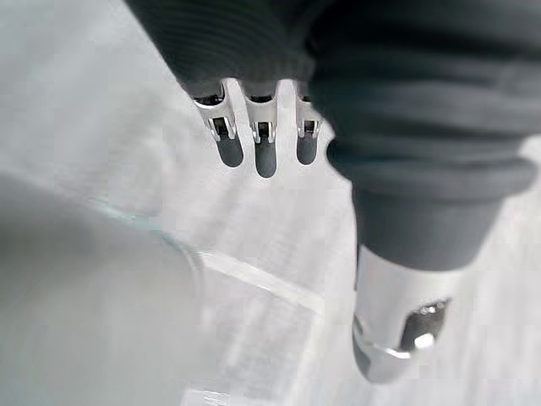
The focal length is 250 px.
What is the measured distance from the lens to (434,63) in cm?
4.4

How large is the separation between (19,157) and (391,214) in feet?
1.68

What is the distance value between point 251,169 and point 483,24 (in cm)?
52.7

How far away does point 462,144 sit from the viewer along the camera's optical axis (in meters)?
0.05

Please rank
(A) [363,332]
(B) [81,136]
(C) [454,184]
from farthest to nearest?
(B) [81,136] → (A) [363,332] → (C) [454,184]

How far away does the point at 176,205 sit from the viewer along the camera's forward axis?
1.551ft

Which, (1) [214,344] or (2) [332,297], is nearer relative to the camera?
(1) [214,344]

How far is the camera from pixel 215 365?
18.92 inches

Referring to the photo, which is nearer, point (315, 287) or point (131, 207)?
point (131, 207)

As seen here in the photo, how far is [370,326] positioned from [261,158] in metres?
0.13

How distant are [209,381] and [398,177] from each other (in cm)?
54.9

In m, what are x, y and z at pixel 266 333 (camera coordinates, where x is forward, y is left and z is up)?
(0.539, 0.022, -0.261)

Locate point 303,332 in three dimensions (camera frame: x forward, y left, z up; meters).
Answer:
(0.583, -0.062, -0.281)

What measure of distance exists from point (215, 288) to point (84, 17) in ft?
1.71

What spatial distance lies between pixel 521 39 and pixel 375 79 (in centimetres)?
2.2

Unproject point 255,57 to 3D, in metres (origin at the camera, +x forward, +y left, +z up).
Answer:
(0.065, 0.005, 0.039)

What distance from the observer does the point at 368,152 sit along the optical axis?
0.06m

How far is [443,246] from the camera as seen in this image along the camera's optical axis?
2.55 inches

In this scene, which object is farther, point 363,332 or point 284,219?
point 284,219

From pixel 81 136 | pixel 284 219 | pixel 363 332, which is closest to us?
pixel 363 332

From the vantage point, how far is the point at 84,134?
0.41 m

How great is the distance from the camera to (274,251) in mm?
565

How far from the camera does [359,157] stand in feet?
0.20
